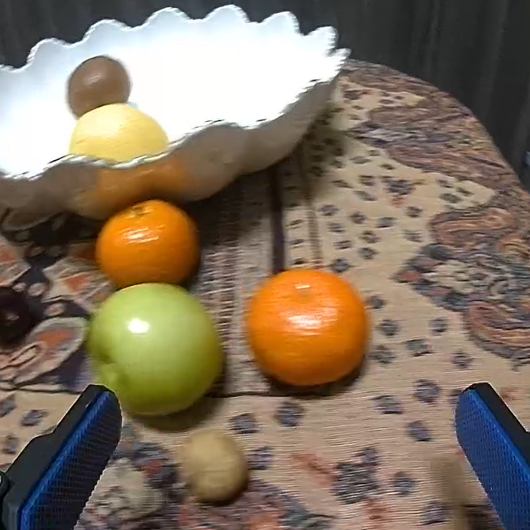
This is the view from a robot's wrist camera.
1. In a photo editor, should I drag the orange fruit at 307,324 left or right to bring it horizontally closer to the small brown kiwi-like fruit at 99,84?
left
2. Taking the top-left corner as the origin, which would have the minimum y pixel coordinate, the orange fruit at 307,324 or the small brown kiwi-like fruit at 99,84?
the small brown kiwi-like fruit
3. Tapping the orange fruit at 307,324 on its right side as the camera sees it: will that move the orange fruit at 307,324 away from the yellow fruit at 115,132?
no
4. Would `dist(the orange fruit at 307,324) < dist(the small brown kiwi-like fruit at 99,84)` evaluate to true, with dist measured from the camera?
yes
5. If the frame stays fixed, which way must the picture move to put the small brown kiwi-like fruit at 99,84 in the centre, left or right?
right
